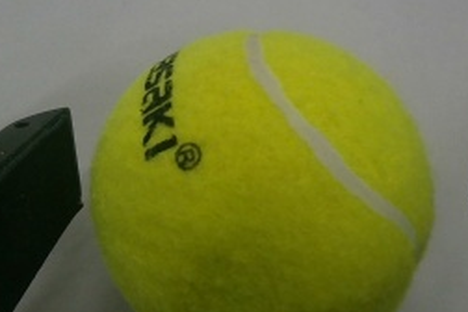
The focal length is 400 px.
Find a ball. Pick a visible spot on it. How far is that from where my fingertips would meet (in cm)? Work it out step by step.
Where the fingertips would meet: pixel (268, 124), depth ≈ 11.2 cm
Ball: pixel (262, 214), depth ≈ 5.4 cm
Forward = object depth - fingertip depth = 5.4 - 11.2 = -5.8 cm
Right of the fingertips ≈ -0.6 cm
Down from the fingertips ≈ 1.1 cm
Total distance = √(forward² + right² + down²) = √((-5.8)² + (-0.6)² + 1.1²) = 5.9 cm
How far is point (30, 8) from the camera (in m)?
0.128
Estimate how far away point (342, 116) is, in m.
0.060
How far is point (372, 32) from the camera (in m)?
0.152
